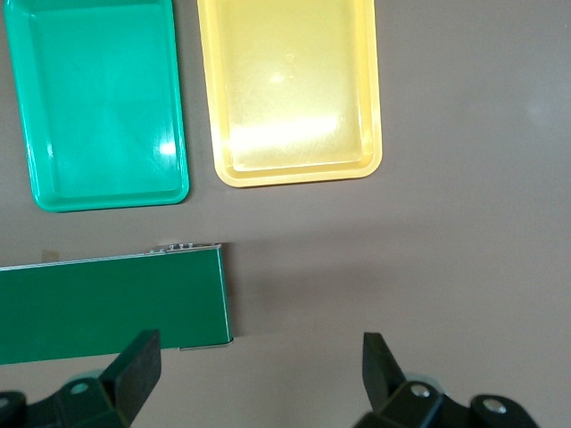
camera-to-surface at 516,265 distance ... 23 in
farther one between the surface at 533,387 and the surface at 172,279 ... The surface at 533,387
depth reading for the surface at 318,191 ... 23 in
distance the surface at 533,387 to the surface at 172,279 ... 26 in
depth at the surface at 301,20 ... 21 in
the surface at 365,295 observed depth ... 23 in
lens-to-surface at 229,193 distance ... 23 in
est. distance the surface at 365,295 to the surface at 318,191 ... 8 in
